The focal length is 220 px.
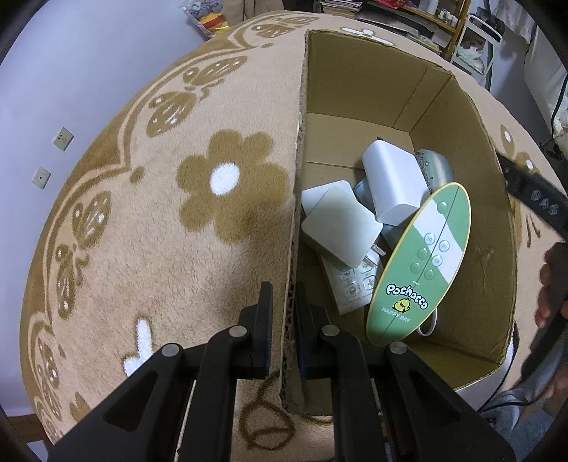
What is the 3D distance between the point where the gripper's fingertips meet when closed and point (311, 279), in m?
0.050

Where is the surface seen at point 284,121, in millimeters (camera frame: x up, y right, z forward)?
(121, 4, 218)

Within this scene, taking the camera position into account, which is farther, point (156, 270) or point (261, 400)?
point (156, 270)

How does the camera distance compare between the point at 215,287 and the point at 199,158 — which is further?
the point at 199,158

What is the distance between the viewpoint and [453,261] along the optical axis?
4.74 inches

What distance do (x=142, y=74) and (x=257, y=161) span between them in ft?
1.144

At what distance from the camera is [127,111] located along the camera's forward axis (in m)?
0.265

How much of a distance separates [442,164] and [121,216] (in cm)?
32.5

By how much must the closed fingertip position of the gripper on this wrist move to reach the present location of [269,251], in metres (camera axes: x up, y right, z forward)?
(0.019, -0.009, 0.052)

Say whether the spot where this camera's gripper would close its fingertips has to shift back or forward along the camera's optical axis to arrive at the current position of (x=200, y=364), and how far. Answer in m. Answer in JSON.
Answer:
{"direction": "back", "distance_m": 0.072}

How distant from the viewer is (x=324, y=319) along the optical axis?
0.285ft

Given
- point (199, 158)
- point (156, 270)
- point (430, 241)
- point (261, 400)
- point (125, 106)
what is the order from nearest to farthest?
point (430, 241), point (261, 400), point (156, 270), point (199, 158), point (125, 106)

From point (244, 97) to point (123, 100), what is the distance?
0.270 m

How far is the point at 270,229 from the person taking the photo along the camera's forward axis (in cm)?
18.7

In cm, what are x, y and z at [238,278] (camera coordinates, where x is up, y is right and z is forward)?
(-3.8, -3.5, 17.8)

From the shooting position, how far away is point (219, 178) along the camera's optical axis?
203 mm

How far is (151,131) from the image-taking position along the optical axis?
0.239 m

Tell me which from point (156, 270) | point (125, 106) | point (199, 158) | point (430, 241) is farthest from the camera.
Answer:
point (125, 106)

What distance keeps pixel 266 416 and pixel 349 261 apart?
159mm

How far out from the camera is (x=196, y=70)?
277mm

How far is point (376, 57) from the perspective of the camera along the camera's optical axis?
0.128m

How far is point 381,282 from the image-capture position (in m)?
0.148

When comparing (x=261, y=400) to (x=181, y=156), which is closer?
(x=261, y=400)

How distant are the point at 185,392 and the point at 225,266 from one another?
0.128 metres

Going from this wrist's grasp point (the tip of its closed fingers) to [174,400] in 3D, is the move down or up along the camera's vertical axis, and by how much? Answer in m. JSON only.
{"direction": "down", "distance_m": 0.018}

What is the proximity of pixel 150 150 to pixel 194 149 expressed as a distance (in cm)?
7.0

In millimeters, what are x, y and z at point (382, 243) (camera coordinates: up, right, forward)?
(-10, 88, 178)
